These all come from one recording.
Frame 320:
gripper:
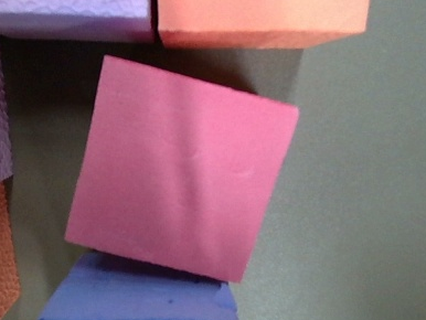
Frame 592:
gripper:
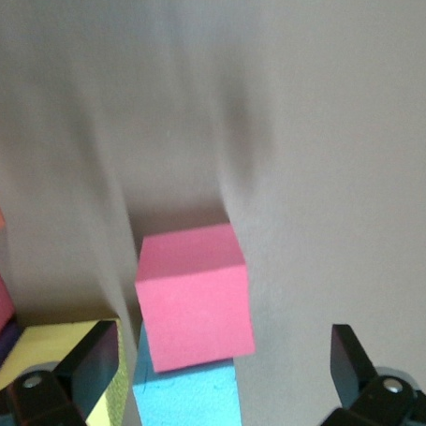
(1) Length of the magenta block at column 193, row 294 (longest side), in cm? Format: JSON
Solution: {"value_cm": 8.1}
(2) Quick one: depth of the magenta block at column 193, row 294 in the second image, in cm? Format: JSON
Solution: {"value_cm": 18.3}
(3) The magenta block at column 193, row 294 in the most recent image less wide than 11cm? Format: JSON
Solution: {"value": true}
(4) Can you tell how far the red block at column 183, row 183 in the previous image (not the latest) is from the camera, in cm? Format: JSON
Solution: {"value_cm": 13.2}
